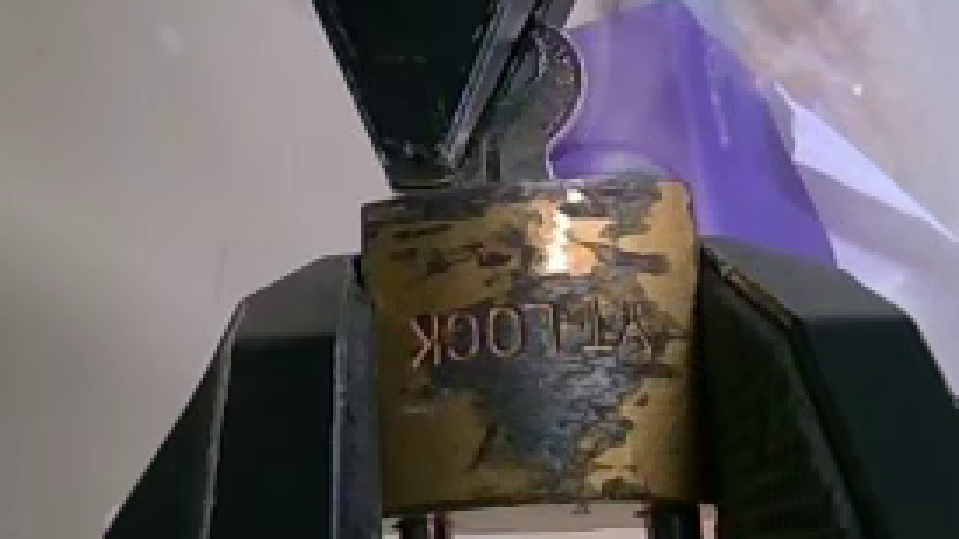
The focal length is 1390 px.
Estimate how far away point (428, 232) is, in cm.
9.5
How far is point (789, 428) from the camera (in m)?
0.07
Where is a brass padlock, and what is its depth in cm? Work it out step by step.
Location: (537, 334)
Endpoints: (528, 185), (542, 504)
Size in pixels = √((542 - 528)² + (504 - 185)²) = 319 px
Physical size ≈ 2.2 cm
Distance = focal length × physical size / size in pixels = 1390 × 2.2 / 319 = 9.6 cm
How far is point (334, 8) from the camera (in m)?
0.11
